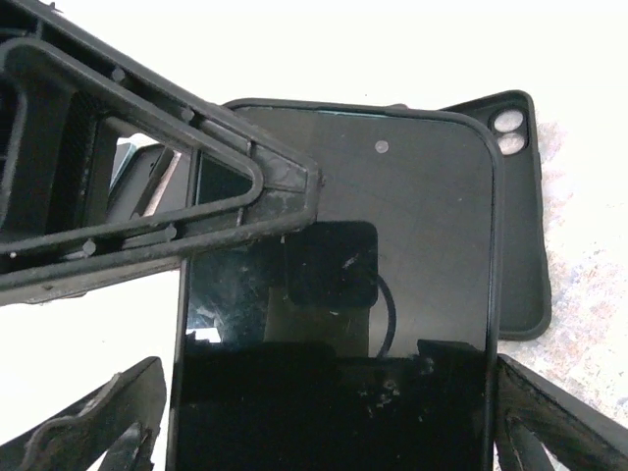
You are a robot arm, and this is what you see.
Going by the hand-eye camera, the hand must shift toward the phone at pixel 339,348 up.
The left/right displacement of the phone at pixel 339,348 relative to the tool tip is 3 mm to the right.
The phone at pixel 339,348 appears at a camera distance of 89 mm.
